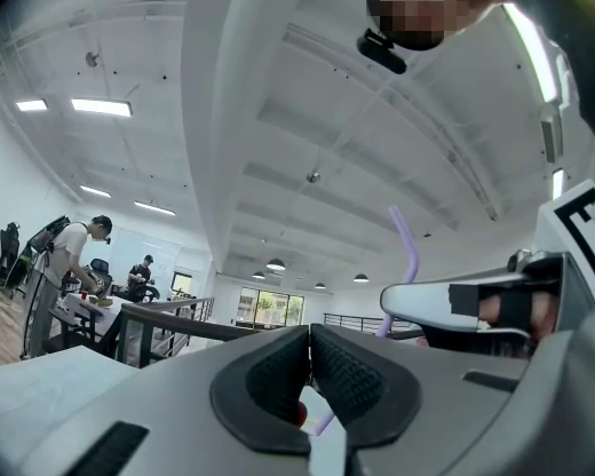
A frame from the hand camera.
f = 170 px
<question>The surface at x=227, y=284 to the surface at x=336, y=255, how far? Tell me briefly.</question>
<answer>My estimate is 4.34m.</answer>
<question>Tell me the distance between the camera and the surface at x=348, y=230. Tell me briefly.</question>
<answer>I'd estimate 5.29m.</answer>
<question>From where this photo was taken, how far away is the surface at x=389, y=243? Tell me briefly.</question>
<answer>It's 5.71m away.</answer>
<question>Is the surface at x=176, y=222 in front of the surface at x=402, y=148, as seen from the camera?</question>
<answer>No</answer>
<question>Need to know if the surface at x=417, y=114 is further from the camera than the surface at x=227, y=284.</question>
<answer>No</answer>
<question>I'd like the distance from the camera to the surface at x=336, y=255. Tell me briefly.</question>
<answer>Approximately 6.67m.</answer>
